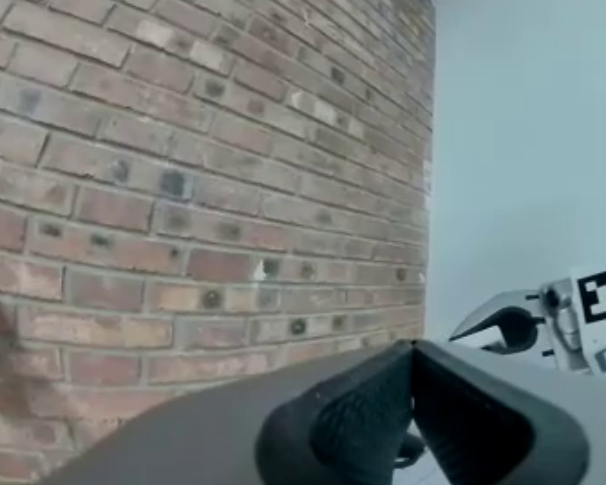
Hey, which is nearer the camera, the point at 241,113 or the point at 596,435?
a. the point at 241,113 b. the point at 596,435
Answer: b
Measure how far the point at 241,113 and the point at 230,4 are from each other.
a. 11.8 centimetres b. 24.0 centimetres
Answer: b
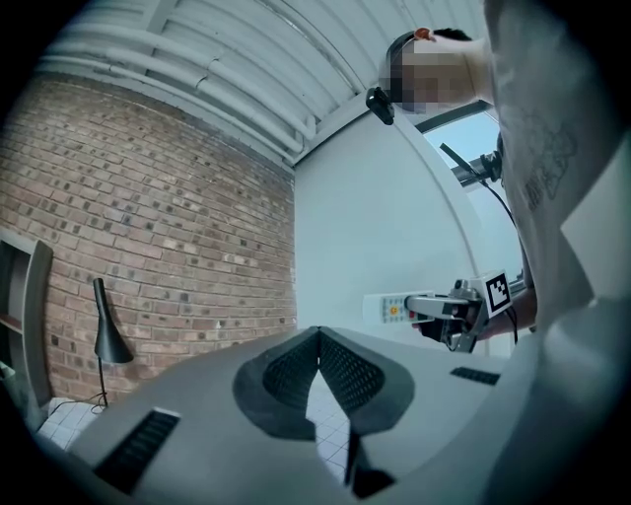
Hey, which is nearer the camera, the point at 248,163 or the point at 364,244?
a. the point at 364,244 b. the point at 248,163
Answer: a
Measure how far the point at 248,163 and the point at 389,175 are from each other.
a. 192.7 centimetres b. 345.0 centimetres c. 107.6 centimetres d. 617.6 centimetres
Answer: c
